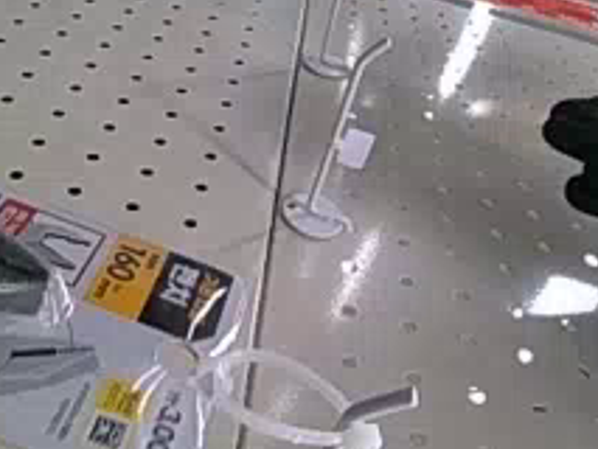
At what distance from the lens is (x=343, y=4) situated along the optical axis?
1.828 feet

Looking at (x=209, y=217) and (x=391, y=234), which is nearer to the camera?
(x=209, y=217)

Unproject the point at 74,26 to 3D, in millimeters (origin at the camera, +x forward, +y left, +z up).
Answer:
(398, 151, 133)

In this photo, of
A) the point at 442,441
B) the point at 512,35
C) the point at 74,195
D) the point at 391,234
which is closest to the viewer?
the point at 442,441

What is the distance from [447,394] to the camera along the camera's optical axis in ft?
0.86

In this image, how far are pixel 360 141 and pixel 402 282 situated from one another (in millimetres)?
74

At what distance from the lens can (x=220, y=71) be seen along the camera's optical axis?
1.339 feet

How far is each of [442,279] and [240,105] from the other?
0.17 meters

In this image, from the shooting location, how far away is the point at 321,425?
0.23 metres

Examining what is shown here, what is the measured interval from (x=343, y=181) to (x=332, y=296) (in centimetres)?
9.2

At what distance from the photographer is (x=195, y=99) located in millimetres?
374

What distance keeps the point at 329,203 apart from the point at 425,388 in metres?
0.12

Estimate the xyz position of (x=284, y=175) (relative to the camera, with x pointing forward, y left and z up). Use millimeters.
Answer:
(345, 9, 27)

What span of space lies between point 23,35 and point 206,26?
0.14m

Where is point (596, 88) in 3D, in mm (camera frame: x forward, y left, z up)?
(571, -256, 118)

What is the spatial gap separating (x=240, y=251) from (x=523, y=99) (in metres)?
0.32

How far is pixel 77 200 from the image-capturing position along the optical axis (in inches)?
11.00

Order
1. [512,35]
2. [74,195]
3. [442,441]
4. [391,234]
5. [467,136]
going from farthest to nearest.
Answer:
[512,35] → [467,136] → [391,234] → [74,195] → [442,441]

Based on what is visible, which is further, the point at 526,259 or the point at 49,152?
the point at 526,259

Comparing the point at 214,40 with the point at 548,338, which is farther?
the point at 214,40

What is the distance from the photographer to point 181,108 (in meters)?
0.36

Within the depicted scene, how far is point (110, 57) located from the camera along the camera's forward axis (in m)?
0.38

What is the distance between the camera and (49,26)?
0.39 meters
